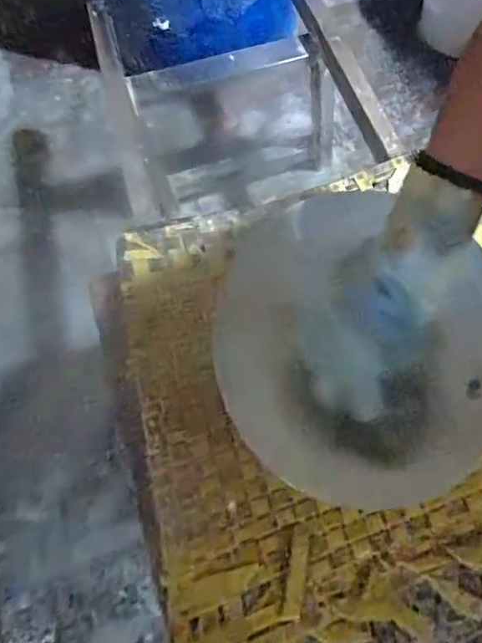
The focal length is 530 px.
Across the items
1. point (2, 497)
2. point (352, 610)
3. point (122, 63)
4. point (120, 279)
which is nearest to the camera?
point (352, 610)

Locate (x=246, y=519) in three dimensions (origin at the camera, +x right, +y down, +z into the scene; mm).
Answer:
(14, 170, 569)

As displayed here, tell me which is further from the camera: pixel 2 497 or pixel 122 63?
pixel 122 63

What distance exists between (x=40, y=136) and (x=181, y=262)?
2.954 ft

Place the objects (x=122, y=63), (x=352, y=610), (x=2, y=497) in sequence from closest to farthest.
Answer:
(x=352, y=610) → (x=2, y=497) → (x=122, y=63)

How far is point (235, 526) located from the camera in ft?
1.86

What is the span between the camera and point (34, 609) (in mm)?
1039

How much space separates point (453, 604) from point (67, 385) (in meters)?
0.83

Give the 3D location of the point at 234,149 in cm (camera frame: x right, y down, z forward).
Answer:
(-1.5, -45.6, 132.6)

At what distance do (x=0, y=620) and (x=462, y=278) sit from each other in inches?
35.23

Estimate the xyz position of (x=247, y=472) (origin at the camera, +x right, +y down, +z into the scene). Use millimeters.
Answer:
(15, 134, 587)

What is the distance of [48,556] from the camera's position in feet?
3.48

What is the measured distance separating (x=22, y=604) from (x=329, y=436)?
69.6 centimetres

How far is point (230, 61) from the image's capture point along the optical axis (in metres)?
0.87

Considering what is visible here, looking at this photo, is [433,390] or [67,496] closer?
[433,390]

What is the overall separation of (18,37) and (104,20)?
2.152ft

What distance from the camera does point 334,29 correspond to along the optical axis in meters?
1.35

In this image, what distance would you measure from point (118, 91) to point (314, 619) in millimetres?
1236

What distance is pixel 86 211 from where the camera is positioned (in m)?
1.30

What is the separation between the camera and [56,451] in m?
1.14

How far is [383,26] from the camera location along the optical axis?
1357mm

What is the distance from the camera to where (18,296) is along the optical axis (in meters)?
1.24

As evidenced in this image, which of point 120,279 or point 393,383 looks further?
point 120,279
